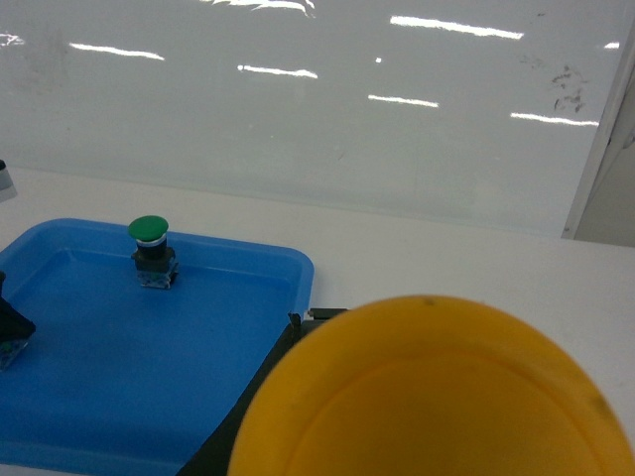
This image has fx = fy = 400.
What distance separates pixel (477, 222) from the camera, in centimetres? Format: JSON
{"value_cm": 62}
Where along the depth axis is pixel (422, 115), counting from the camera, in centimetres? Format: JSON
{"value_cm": 57}
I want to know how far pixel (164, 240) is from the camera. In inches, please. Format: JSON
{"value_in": 16}
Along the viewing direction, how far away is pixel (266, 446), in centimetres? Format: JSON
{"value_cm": 6}
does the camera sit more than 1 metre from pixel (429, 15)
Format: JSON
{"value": false}
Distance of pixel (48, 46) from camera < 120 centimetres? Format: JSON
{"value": true}
